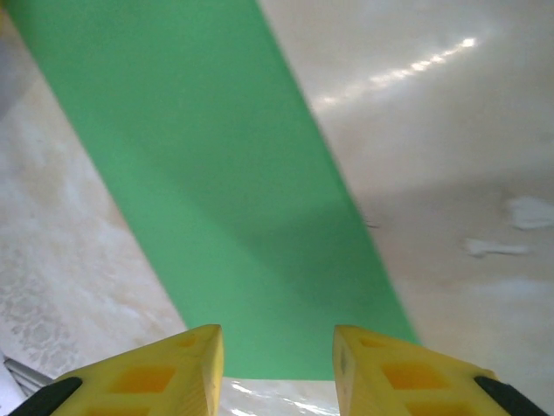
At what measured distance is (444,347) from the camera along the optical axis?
0.085 meters

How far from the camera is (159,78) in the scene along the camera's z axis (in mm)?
101

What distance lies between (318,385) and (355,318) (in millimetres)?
39

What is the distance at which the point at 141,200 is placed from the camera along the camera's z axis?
13.3 centimetres

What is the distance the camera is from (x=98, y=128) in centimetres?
12.9

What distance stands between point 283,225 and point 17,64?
0.135m

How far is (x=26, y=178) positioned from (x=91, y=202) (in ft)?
0.208

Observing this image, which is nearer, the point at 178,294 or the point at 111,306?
the point at 178,294

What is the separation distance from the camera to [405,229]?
0.257 feet

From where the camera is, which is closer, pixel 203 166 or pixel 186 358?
pixel 186 358

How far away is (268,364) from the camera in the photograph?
0.433ft

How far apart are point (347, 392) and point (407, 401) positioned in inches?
0.97

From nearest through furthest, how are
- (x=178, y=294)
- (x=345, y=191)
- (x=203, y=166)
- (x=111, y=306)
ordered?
1. (x=345, y=191)
2. (x=203, y=166)
3. (x=178, y=294)
4. (x=111, y=306)

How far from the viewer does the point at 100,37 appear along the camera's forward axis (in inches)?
4.24

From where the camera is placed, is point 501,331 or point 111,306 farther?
point 111,306

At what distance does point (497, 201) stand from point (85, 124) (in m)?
0.139

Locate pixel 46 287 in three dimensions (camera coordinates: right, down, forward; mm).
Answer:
(-173, 59, 255)

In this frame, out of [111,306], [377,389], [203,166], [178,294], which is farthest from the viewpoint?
[111,306]

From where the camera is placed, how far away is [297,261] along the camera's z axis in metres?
0.101

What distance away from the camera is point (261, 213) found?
101mm

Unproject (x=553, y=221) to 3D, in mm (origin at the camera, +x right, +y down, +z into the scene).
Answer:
(50, 2, 62)

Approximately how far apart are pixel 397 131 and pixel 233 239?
0.063 metres

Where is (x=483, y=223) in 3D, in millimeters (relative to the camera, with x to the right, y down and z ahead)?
(41, 3, 68)
